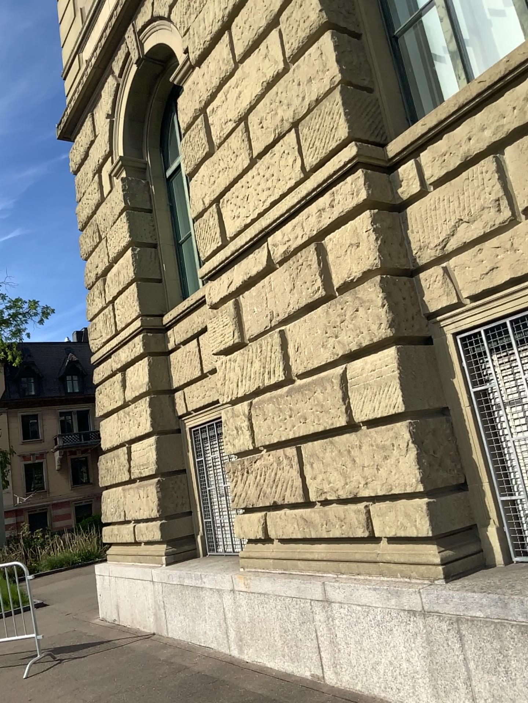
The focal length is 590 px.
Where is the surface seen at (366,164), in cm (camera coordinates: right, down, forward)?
(77, -133, 436)

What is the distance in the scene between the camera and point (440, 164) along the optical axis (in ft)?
13.2

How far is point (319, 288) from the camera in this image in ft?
15.1

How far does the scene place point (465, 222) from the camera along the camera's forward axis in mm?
3850

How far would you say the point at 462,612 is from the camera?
3.36m

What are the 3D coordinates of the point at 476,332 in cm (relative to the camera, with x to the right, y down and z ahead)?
(141, -8, 388)

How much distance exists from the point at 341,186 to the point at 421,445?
6.72 feet

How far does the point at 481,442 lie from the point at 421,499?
58 centimetres

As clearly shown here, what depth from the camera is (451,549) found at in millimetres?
3654

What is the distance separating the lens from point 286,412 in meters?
4.83

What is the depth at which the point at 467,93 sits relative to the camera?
12.5 feet

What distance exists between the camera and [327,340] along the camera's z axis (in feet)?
14.6

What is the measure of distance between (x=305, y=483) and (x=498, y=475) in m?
1.46

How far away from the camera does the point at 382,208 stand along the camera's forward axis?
4289 mm

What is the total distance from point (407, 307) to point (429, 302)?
0.66ft

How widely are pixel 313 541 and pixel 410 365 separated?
1.62 metres

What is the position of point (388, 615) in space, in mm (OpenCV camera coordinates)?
(803, 1743, 3766)
